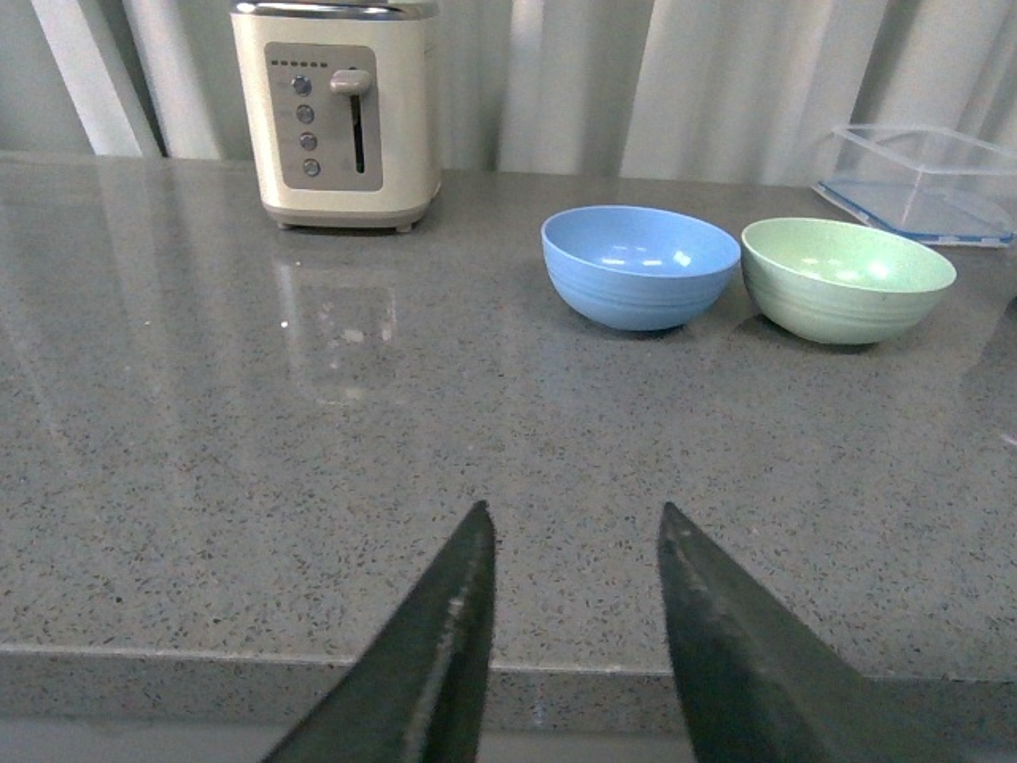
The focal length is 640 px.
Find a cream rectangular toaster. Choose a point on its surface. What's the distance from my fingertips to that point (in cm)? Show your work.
Where the fingertips would meet: pixel (563, 525), depth ≈ 10.2 cm
Cream rectangular toaster: pixel (337, 75), depth ≈ 47.9 cm
Ahead = object depth - fingertip depth = 47.9 - 10.2 = 37.7 cm
Right of the fingertips ≈ -13.9 cm
Down from the fingertips ≈ -26.2 cm
Total distance = √(ahead² + right² + down²) = √(37.7² + (-13.9)² + (-26.2)²) = 48.0 cm
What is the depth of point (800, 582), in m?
0.259
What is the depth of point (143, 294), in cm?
45.3
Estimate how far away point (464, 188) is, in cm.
71.9
